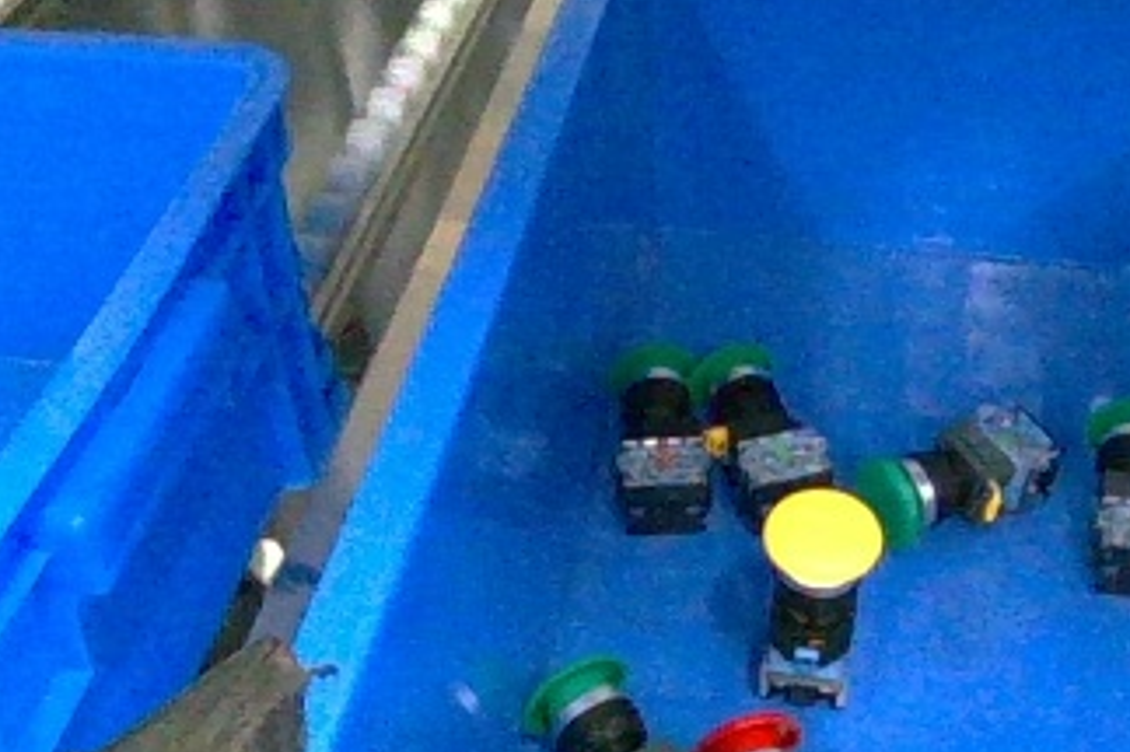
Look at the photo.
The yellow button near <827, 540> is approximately 4.2 cm in width.
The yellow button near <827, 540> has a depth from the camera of 49.6 cm.
